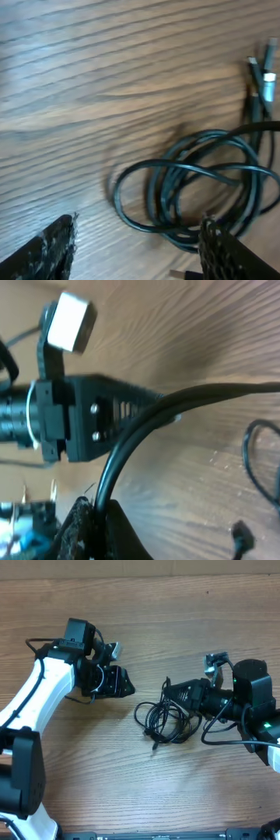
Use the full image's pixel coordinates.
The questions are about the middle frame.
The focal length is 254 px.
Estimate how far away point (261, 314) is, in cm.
23.5
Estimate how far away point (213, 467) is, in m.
0.279
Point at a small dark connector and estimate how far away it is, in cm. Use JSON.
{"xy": [239, 530], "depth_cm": 24.8}
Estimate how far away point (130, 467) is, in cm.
43.9
